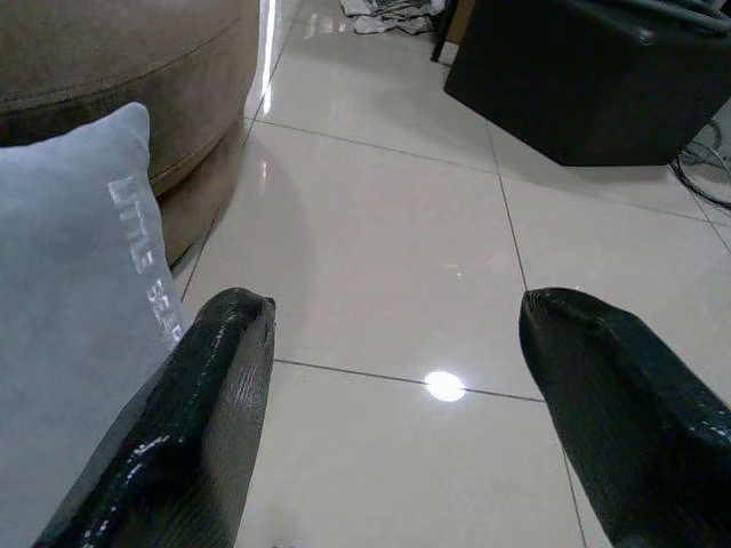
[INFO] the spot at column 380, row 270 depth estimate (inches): 30.4
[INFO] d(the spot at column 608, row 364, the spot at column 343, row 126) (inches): 38.9
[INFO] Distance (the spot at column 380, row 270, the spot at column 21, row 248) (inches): 21.2
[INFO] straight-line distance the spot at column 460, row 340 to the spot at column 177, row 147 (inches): 18.7
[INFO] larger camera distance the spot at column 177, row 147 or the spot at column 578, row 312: spot at column 177, row 147
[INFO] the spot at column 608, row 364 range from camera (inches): 2.8
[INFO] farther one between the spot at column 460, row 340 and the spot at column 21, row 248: spot at column 460, row 340
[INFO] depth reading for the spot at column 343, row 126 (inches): 39.5
